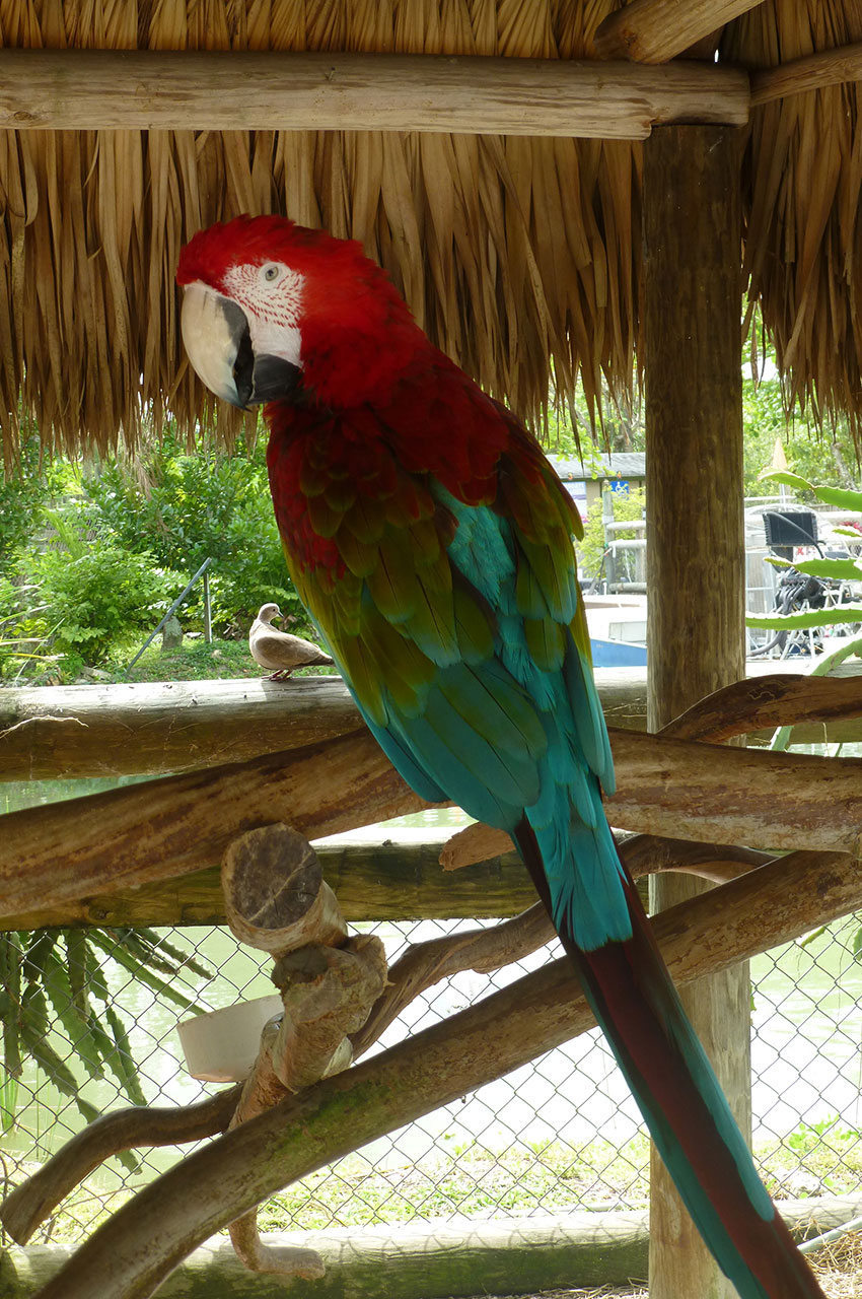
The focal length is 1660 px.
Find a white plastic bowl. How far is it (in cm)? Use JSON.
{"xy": [226, 1039], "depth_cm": 142.7}
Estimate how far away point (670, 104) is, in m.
1.638
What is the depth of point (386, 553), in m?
1.260
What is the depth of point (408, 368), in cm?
137.5
